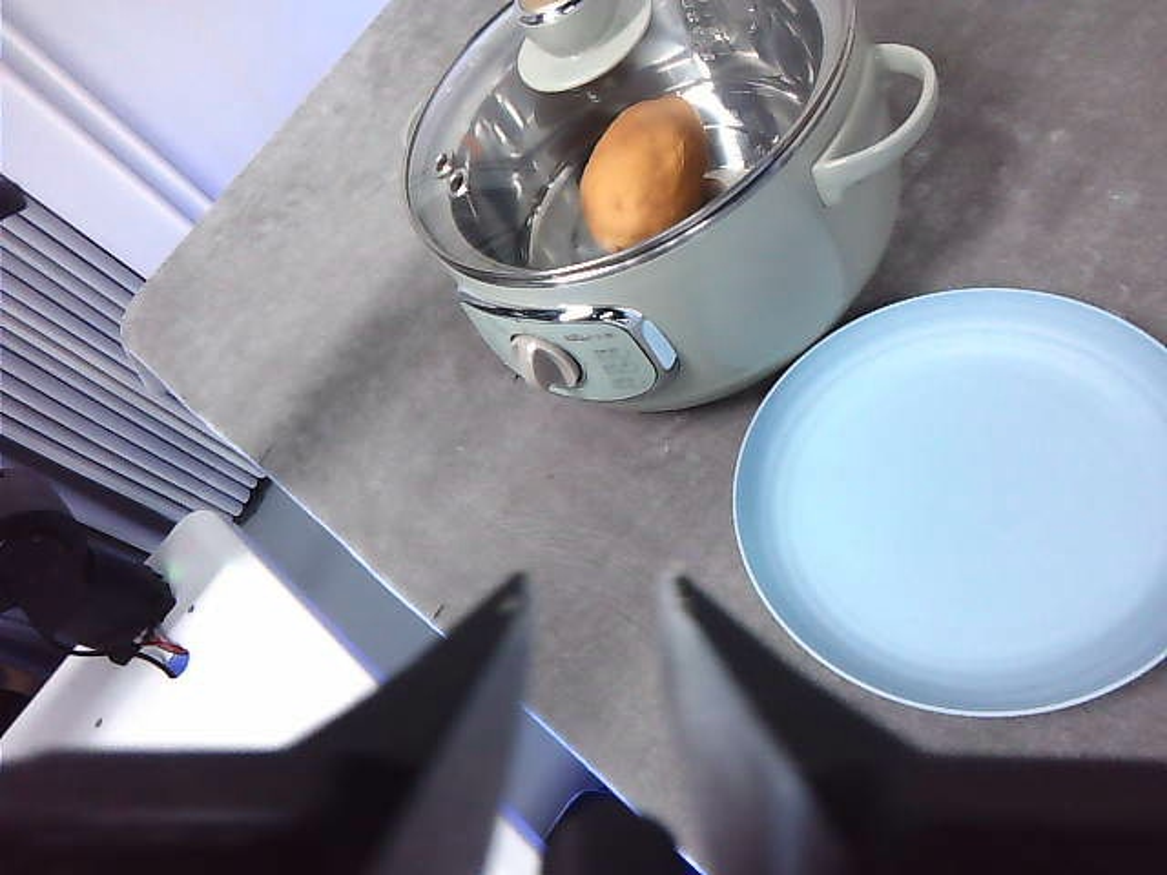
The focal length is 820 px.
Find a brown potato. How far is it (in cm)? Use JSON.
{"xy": [642, 186], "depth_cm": 42.4}
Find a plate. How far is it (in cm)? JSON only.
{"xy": [950, 483], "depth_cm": 37.6}
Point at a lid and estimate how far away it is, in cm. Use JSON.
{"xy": [500, 146], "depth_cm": 49.3}
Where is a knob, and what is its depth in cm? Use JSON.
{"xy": [544, 365], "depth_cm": 40.3}
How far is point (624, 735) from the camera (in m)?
0.394
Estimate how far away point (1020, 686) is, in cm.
32.1
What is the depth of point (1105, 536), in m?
0.339
